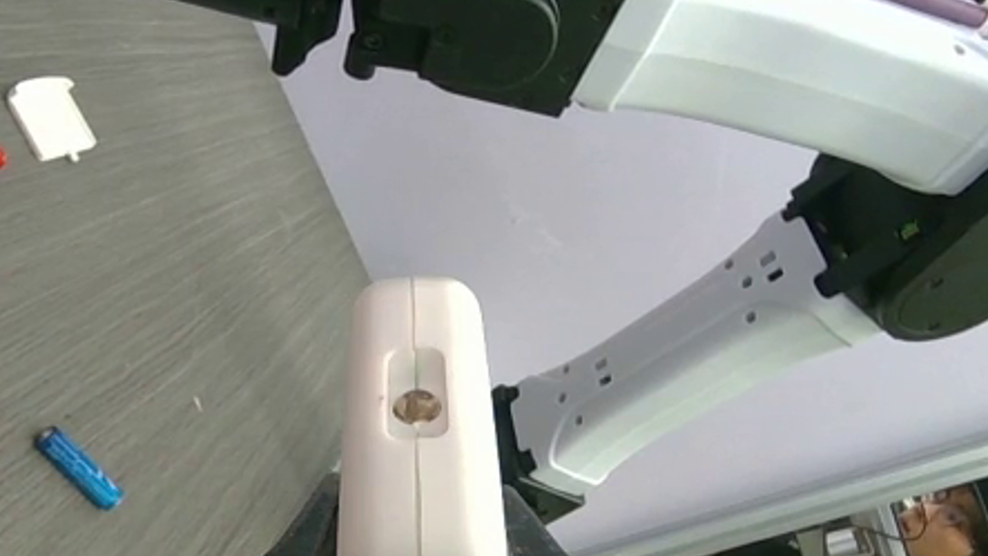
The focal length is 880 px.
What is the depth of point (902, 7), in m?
0.304
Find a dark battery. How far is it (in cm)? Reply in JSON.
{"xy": [70, 458], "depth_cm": 34.9}
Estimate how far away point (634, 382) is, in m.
0.458
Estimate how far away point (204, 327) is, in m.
0.495
